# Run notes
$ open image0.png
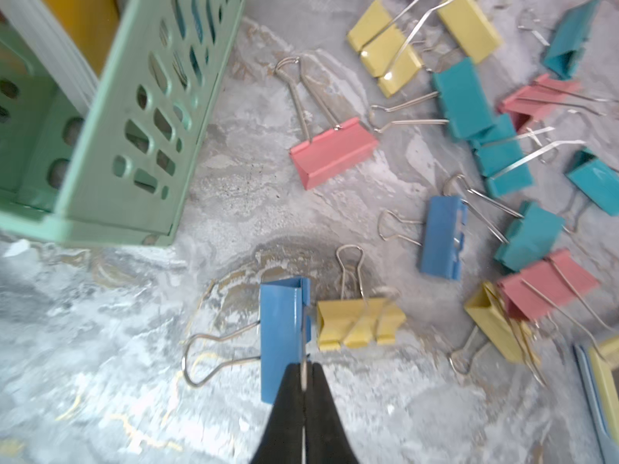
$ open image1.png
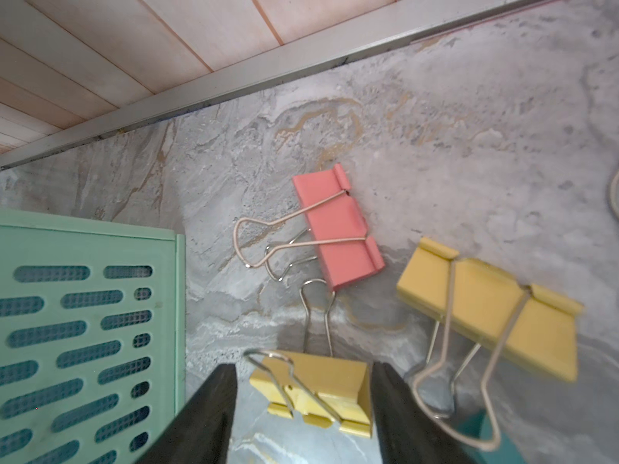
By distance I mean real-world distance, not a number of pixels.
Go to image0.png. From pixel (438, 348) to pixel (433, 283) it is 4.3 cm.
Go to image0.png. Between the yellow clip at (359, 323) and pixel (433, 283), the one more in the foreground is the yellow clip at (359, 323).
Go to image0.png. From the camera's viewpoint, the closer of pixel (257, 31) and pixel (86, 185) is pixel (86, 185).
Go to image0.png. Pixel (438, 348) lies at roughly 18.4 cm from the camera.
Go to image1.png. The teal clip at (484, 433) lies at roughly 9.4 cm from the camera.
